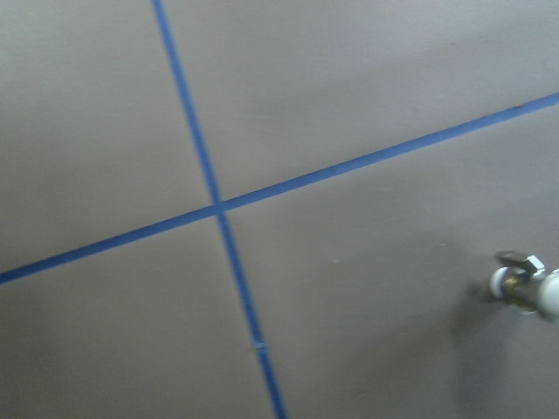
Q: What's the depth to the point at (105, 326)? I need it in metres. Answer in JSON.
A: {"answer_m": 0.380}
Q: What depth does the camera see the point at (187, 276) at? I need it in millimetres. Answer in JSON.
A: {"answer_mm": 381}
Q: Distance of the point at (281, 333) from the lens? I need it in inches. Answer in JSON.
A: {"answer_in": 14.8}
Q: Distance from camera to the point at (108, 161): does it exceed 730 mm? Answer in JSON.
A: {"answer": false}
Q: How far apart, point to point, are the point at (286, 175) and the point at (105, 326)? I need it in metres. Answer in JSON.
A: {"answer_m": 0.221}
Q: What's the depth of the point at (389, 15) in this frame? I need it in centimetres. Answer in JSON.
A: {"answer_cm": 39.3}
